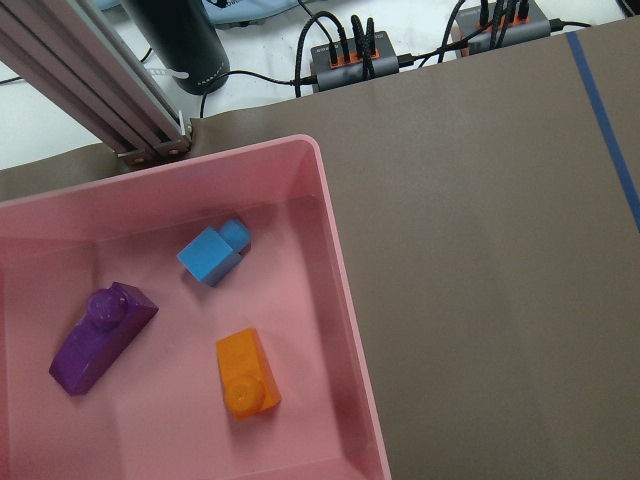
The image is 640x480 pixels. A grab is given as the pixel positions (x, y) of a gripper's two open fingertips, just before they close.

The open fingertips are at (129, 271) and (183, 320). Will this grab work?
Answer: No

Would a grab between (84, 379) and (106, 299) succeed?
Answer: No

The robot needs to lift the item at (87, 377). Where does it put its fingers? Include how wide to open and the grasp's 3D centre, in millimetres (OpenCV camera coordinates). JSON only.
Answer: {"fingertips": [[61, 321], [146, 339]], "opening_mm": 76, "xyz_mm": [-179, 75, 380]}

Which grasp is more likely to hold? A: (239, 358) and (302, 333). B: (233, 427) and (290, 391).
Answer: B

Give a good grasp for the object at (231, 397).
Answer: [[212, 385], [276, 358]]

